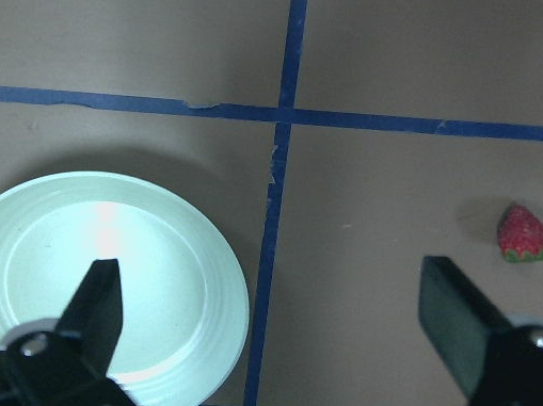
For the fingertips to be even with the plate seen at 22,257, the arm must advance 15.8cm.
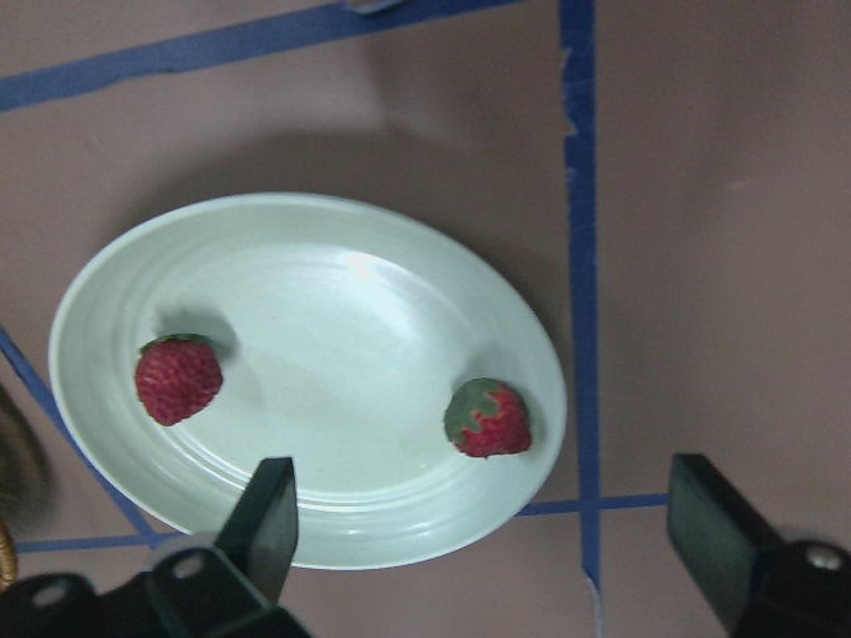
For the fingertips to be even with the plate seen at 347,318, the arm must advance 7.9cm.
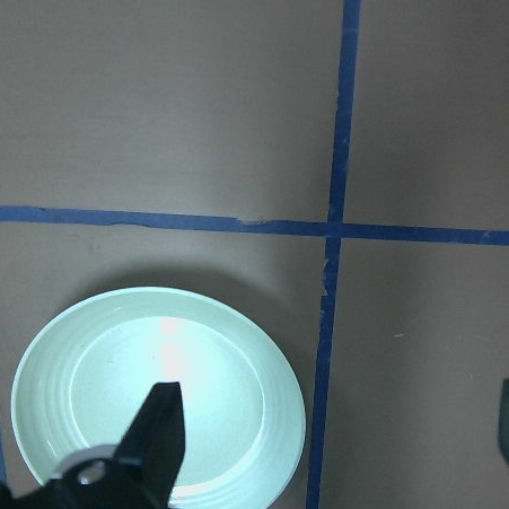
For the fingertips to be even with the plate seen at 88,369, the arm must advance 18.9cm.
